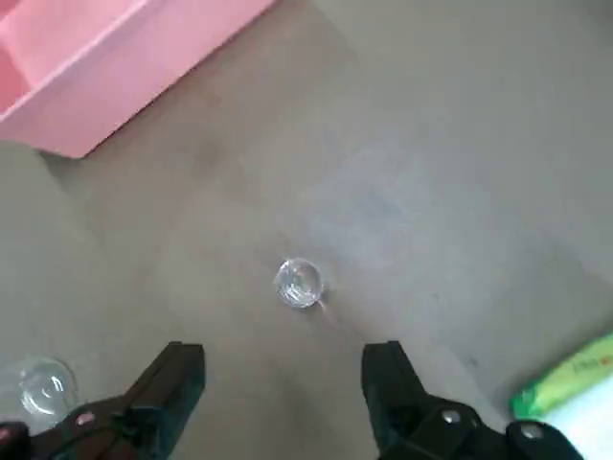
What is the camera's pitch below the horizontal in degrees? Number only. 77
